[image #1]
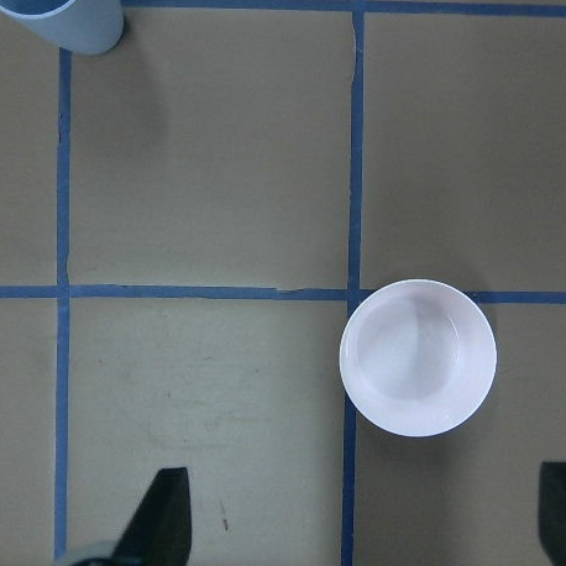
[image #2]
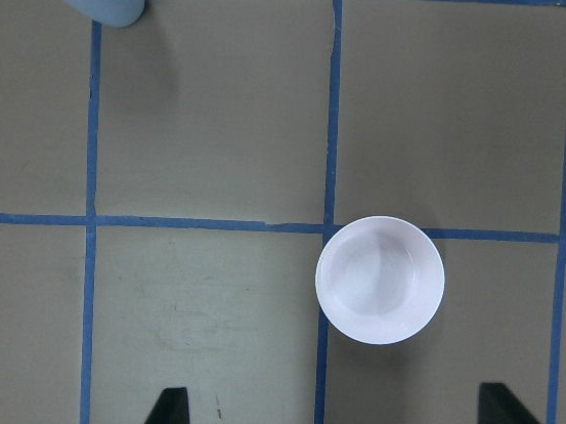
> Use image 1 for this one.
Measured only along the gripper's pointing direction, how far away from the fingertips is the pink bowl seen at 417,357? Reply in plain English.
Projected onto the approach axis, the distance from the fingertips to the pink bowl seen at 417,357 comes to 30.7 centimetres.
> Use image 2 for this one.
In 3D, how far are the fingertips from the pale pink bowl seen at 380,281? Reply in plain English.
Distance from the fingertips to the pale pink bowl seen at 380,281: 32.2 centimetres.
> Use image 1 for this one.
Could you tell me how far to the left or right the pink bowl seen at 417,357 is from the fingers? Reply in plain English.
The off-center distance of the pink bowl seen at 417,357 from the gripper centerline is 6.8 centimetres right.
